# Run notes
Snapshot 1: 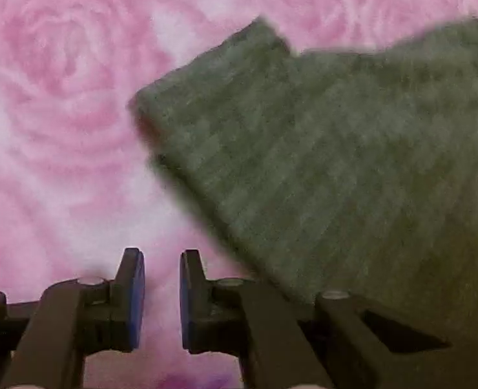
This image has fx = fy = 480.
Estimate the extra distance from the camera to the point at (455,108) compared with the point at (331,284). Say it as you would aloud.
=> Ninety-six millimetres
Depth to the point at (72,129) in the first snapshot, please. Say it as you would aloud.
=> Two hundred ten millimetres
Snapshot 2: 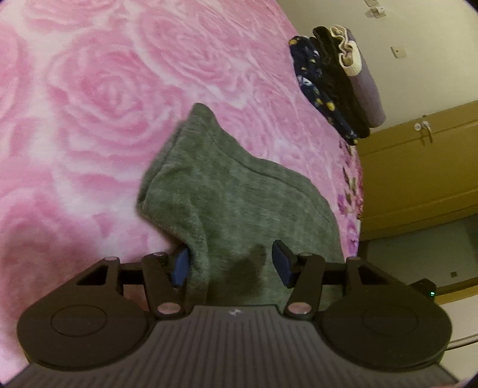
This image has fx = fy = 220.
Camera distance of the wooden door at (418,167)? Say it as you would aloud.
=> One thousand one hundred ninety millimetres
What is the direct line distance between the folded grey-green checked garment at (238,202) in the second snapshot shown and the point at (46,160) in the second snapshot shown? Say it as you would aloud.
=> One hundred forty-three millimetres
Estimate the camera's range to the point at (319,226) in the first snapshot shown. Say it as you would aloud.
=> Two hundred sixty-six millimetres
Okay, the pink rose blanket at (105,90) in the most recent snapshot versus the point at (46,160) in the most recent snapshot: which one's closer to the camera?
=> The point at (46,160) in the most recent snapshot
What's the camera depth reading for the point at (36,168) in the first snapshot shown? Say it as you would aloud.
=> One hundred ninety-seven millimetres
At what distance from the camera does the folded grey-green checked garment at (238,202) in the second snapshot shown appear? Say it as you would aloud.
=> One hundred seventy-six millimetres
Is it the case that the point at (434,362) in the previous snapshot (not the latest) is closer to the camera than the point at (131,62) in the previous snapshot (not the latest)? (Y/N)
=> Y
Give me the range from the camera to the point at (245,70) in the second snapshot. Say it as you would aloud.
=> Two hundred eighty-seven millimetres
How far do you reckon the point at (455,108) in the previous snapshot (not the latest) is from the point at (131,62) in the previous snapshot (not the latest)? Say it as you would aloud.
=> Two hundred sixty-three millimetres
